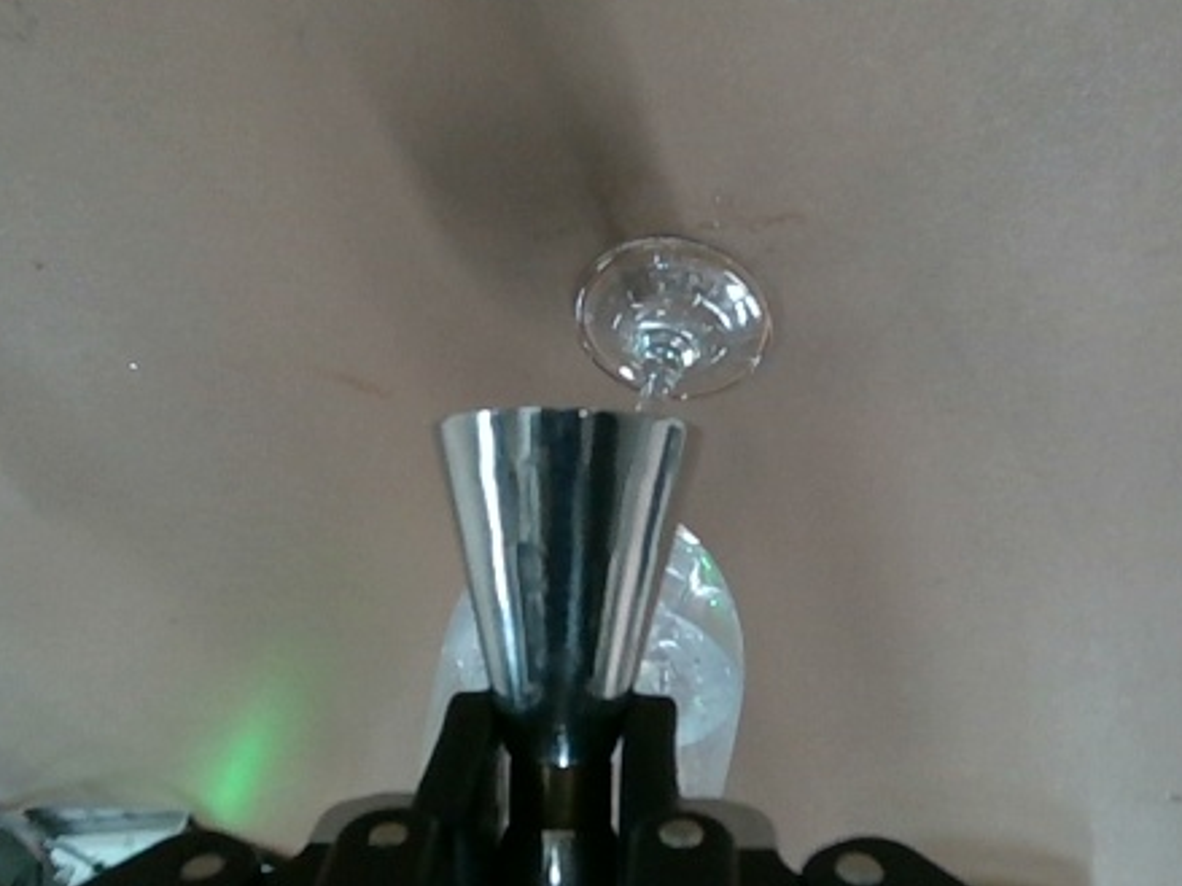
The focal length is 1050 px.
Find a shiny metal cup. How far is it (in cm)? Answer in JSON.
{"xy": [566, 491], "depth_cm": 13.9}
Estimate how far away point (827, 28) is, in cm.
28.6
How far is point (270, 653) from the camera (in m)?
0.575
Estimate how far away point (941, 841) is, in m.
0.597
